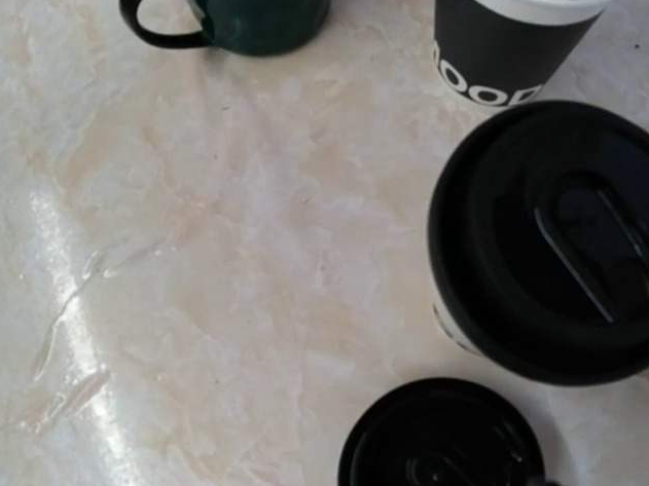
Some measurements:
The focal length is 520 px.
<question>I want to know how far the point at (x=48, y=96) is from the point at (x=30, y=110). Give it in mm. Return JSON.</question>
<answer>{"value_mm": 15}</answer>
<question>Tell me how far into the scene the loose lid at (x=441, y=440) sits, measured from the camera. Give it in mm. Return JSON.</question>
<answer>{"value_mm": 228}</answer>
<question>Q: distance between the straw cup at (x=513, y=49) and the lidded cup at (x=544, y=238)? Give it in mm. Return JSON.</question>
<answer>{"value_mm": 112}</answer>
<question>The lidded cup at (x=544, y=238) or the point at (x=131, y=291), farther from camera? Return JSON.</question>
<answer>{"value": "point at (x=131, y=291)"}</answer>
